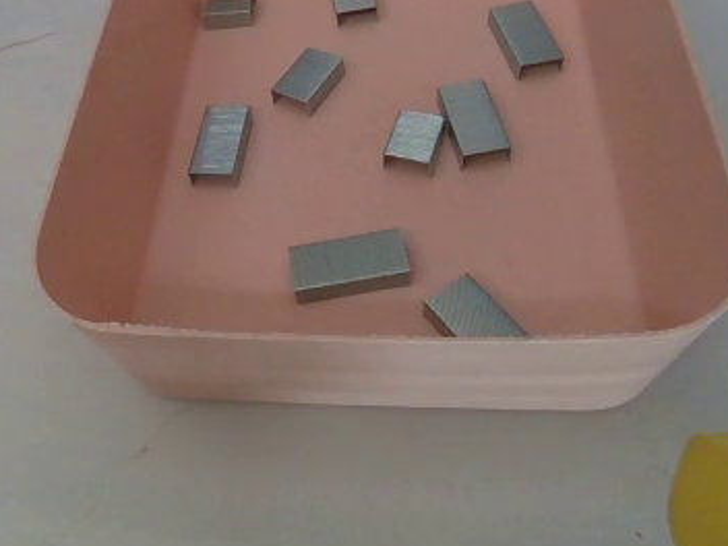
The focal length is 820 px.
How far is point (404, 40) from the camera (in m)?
0.24
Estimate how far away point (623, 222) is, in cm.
18.8
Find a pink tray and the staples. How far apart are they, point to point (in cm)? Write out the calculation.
Pink tray: at (385, 367), depth ≈ 15.1 cm
Staples: at (350, 265), depth ≈ 19.0 cm
Gap across the image ≈ 1.5 cm
Depth gap = 19.0 - 15.1 = 3.9 cm
Total distance = √(gap across the image² + depth gap²) = √(1.5² + 3.9²) = 4.2 cm
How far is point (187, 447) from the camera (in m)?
0.17
